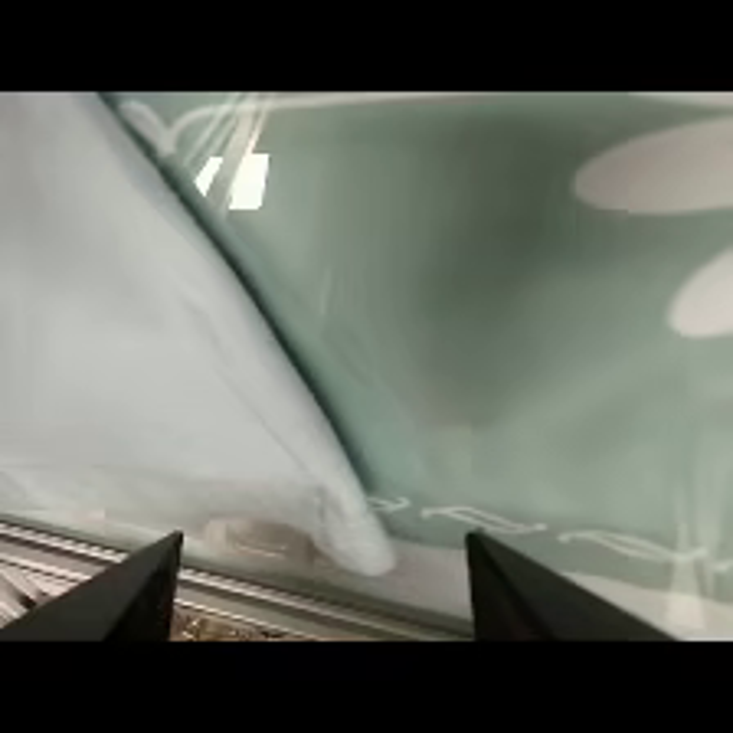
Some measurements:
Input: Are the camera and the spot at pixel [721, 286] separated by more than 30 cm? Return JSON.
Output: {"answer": false}
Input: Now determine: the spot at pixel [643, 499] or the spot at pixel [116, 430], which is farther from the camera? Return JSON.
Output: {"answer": "spot at pixel [116, 430]"}
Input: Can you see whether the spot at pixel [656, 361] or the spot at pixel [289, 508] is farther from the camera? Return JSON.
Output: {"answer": "spot at pixel [289, 508]"}
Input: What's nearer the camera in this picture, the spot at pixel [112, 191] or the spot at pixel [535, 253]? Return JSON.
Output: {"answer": "spot at pixel [535, 253]"}
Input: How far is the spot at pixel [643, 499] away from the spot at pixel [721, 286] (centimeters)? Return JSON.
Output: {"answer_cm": 8.3}
